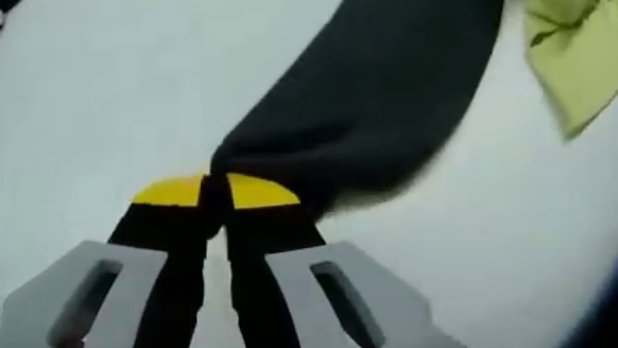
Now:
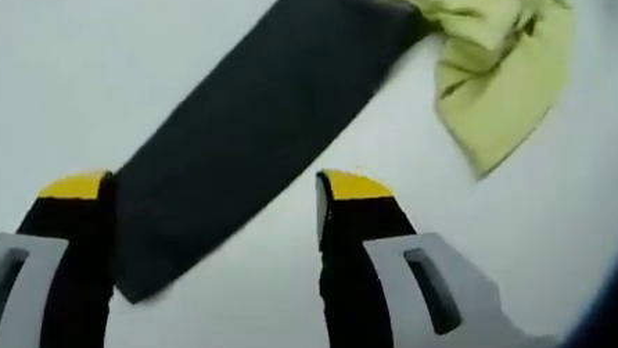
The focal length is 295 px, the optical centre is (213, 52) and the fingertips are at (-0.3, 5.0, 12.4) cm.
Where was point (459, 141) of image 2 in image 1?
[549, 92]
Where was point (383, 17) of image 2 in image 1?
out of view
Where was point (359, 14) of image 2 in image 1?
out of view
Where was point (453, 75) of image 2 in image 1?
[540, 25]
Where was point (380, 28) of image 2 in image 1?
out of view
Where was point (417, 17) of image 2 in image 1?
out of view
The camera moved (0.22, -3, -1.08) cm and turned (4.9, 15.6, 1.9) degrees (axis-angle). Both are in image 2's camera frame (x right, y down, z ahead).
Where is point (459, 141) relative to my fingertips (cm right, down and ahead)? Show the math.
Match in image 1: (549, 92)
Lens distortion: too large to triangulate
Depth by eye ≈ 13.7 cm
Right of the camera ≈ 16.3 cm
Down from the camera ≈ 5.9 cm
Offset = (right, down, depth) - fingertips = (16.3, 5.9, 13.7) - (-0.3, 5.0, 12.4) = (16.6, 0.9, 1.3) cm
Between the fingers? no
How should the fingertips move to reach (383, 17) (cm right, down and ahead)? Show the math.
Match in image 1: out of view, so can't triangulate
Depth by eye ≈ 21.6 cm
Right of the camera ≈ 14.2 cm
Down from the camera ≈ -2.9 cm
Offset = (right, down, depth) - fingertips = (14.2, -2.9, 21.6) - (-0.3, 5.0, 12.4) = (14.5, -7.9, 9.2) cm
Between the fingers? no
